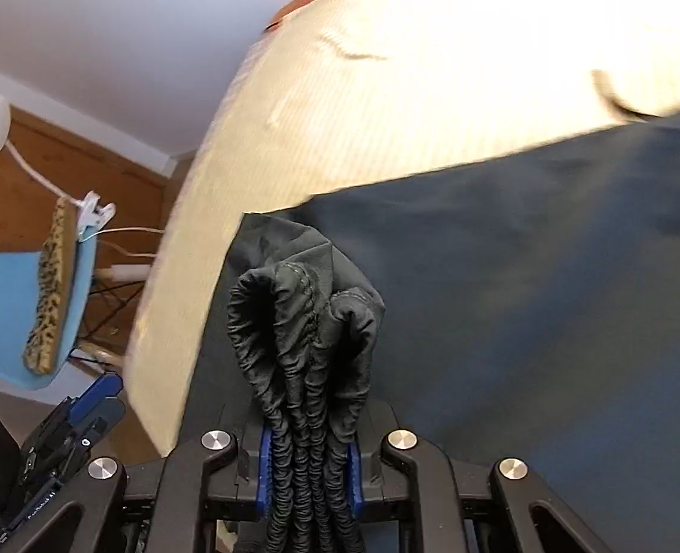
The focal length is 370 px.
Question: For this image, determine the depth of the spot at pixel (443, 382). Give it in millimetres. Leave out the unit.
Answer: 135

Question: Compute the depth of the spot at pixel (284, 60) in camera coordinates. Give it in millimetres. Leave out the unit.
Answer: 369

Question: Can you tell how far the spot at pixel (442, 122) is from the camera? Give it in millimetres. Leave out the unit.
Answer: 193

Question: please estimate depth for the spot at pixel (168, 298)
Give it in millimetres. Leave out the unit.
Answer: 376

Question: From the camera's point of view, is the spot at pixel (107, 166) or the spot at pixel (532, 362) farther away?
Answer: spot at pixel (107, 166)

